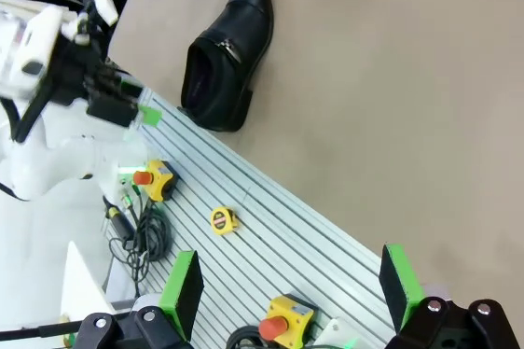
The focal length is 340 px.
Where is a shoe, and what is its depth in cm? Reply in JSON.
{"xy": [225, 53], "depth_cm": 46.6}
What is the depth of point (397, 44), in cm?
39.8
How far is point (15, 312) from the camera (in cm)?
146.8
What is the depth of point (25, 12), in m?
1.210
